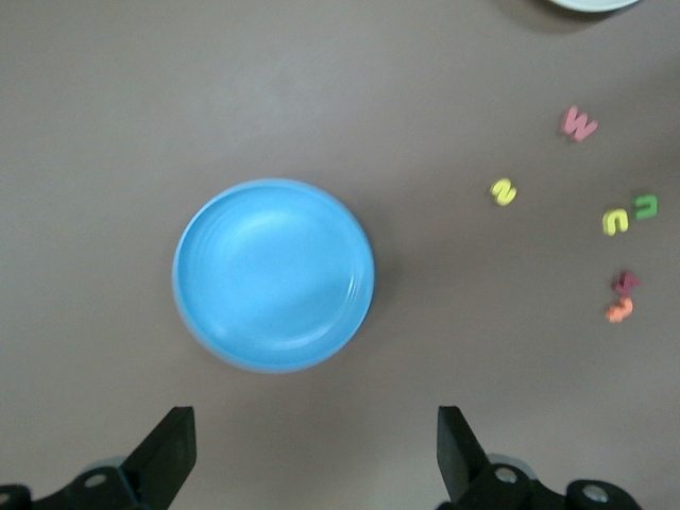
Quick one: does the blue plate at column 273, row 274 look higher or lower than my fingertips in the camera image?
Higher.
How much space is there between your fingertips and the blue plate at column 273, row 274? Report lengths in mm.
~275 millimeters.
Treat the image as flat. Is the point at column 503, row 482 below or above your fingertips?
Below.
